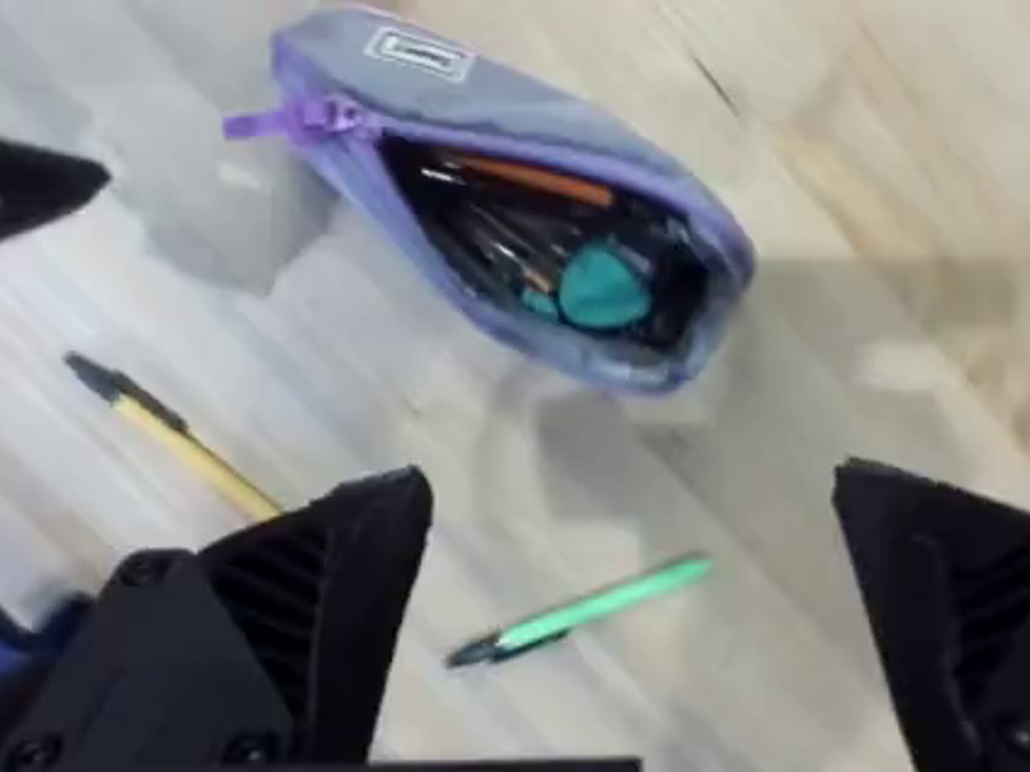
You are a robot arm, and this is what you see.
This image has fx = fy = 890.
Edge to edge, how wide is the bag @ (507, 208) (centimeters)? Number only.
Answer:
9.3
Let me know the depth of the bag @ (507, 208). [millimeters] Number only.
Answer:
391
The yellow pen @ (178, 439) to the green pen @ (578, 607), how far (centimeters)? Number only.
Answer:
21.4
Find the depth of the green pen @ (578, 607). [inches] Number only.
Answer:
17.7
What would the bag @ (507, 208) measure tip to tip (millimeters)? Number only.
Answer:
207
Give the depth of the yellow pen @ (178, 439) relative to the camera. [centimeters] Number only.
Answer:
44.0
